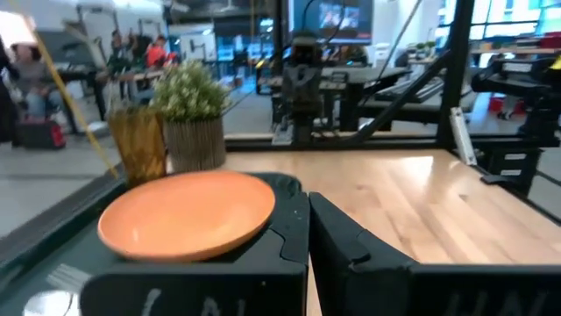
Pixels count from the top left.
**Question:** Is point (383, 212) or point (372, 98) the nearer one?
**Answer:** In this photo, of point (383, 212) and point (372, 98), the one closer to the camera is point (383, 212).

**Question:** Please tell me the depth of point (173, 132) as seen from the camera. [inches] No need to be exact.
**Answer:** The distance from the camera to point (173, 132) is 24 inches.

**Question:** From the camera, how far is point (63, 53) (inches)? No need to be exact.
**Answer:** The distance from the camera to point (63, 53) is 150 inches.

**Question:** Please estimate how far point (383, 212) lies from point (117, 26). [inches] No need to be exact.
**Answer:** Point (383, 212) and point (117, 26) are 225 inches apart.

